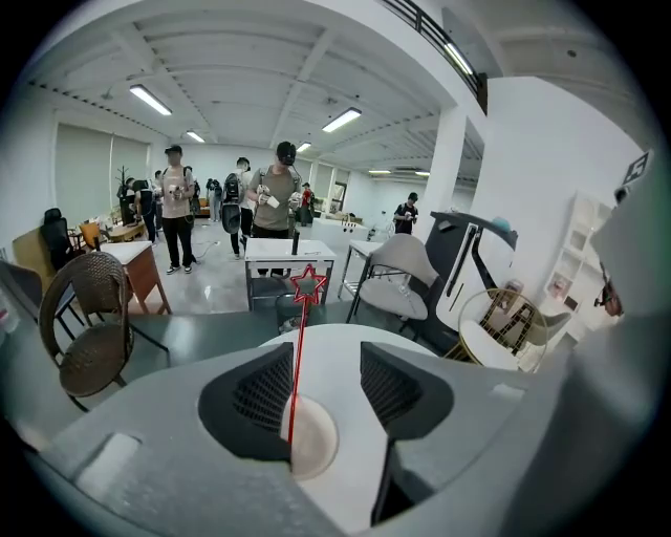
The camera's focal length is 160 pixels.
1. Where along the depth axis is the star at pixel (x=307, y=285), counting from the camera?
1.45 m.
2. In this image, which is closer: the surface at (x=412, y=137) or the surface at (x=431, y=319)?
The surface at (x=431, y=319).
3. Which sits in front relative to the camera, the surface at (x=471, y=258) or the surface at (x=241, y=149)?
The surface at (x=471, y=258).
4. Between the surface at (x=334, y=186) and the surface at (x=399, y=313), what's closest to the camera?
The surface at (x=399, y=313).
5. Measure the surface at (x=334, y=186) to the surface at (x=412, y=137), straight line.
2.93 m.
